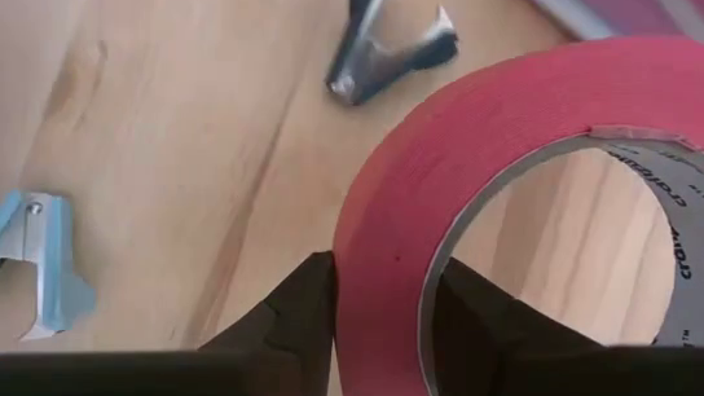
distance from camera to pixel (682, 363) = 3.7 centimetres
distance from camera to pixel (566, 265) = 21.5 centimetres
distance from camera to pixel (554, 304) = 21.5 centimetres
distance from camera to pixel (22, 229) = 15.3 centimetres
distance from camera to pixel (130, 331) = 17.3 centimetres
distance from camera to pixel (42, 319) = 14.5 centimetres
